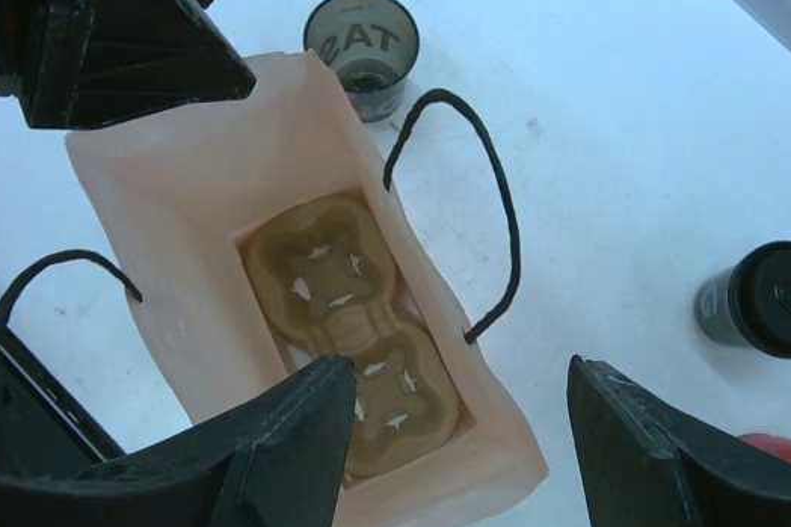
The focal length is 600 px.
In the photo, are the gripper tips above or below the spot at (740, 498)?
Above

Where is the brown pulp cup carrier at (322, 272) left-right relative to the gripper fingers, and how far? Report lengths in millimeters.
112 millimetres to the left

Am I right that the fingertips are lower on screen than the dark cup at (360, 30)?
Yes

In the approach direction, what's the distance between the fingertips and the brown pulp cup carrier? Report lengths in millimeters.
222 millimetres

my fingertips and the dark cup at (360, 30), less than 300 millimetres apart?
No

